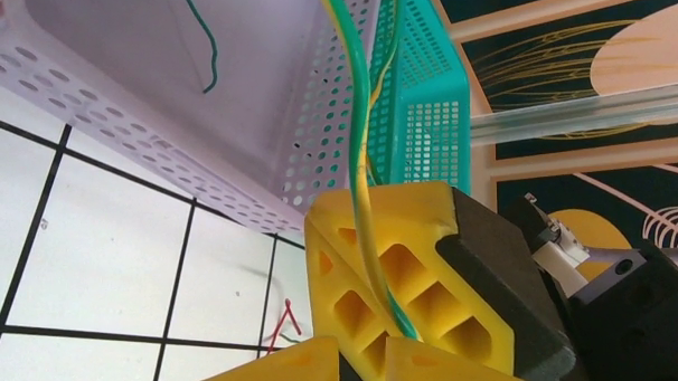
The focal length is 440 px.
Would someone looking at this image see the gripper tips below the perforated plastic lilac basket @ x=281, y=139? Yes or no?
Yes

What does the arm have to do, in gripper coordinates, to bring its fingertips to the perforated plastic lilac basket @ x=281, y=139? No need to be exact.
Left 0.08 meters, down 0.07 meters, forward 0.34 meters

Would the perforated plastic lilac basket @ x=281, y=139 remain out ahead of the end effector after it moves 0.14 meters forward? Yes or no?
Yes

